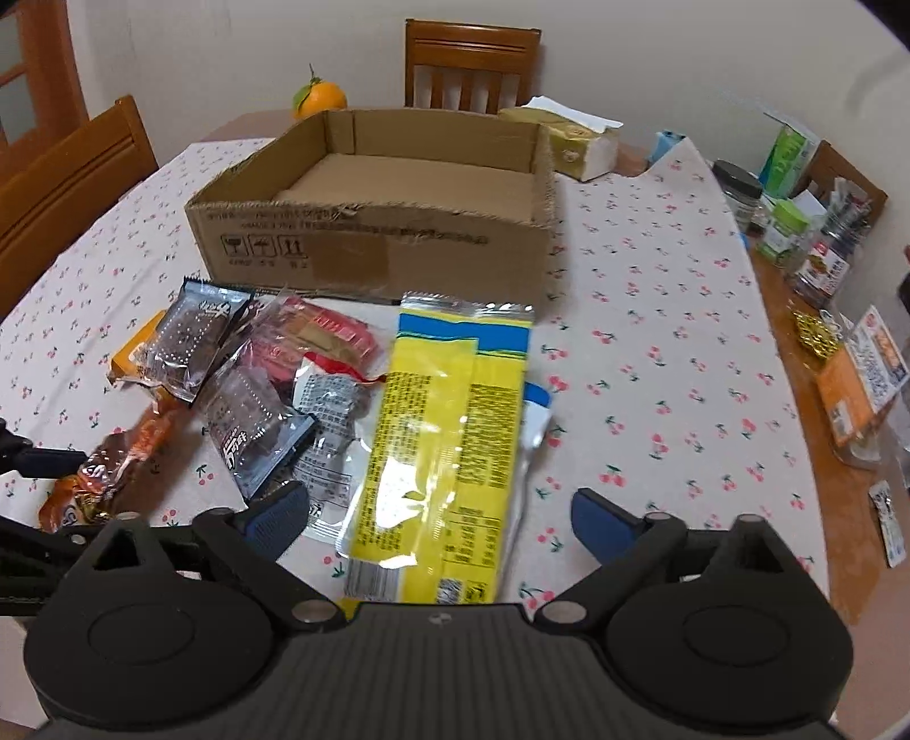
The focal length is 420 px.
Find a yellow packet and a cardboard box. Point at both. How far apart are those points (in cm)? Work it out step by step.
Yellow packet: pixel (421, 535), depth ≈ 16.9 cm
Cardboard box: pixel (415, 176), depth ≈ 39.9 cm
Gap in the image plane ≈ 28.3 cm
Depth gap = 39.9 - 16.9 = 23.0 cm
Distance = √(gap in the image plane² + depth gap²) = √(28.3² + 23.0²) = 36.5 cm
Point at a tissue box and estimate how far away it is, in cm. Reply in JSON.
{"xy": [583, 142], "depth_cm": 39.9}
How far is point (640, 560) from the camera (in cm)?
7.0
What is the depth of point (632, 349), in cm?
27.8
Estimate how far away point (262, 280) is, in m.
0.287
